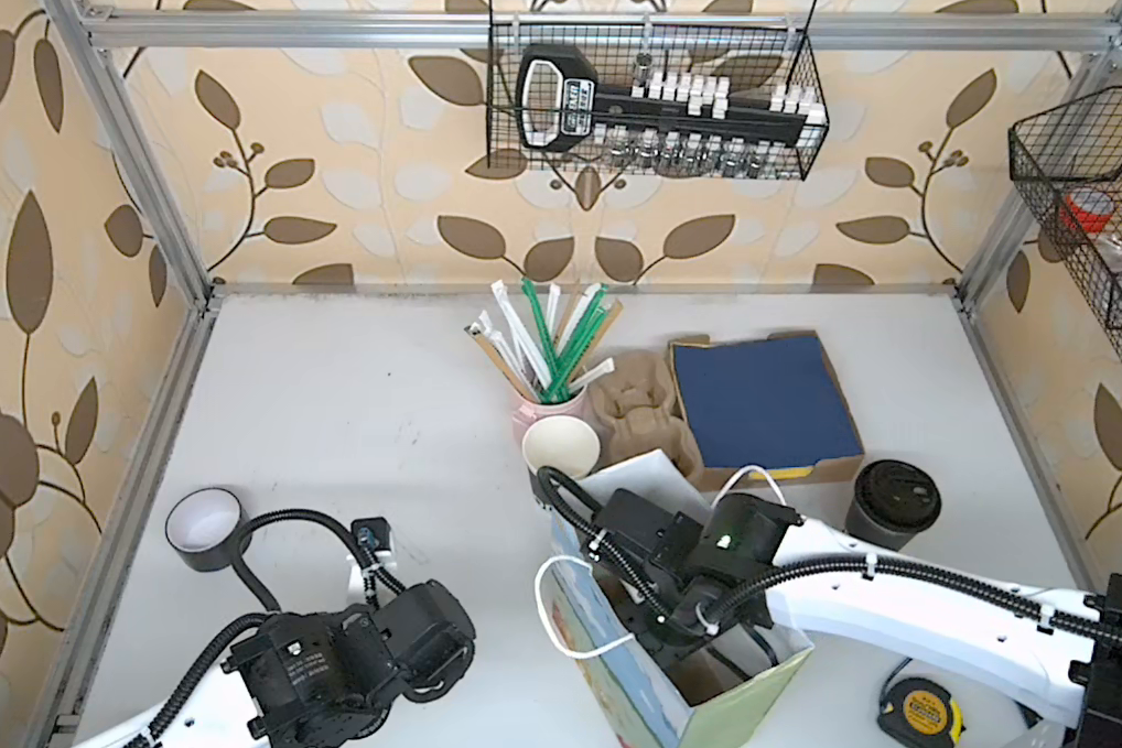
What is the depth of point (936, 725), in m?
0.81
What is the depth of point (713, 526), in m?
0.57
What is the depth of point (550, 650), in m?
0.58
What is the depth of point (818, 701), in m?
0.85
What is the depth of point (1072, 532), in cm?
102.5
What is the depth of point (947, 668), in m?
0.49
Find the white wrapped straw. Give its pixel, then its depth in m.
(528, 347), 0.985 m
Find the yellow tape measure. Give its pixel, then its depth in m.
(919, 712), 0.811 m
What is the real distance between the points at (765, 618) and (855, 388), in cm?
64.2
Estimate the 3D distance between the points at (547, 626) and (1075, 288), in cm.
63.0
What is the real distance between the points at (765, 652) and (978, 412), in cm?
65.5
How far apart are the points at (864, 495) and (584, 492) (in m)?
0.36
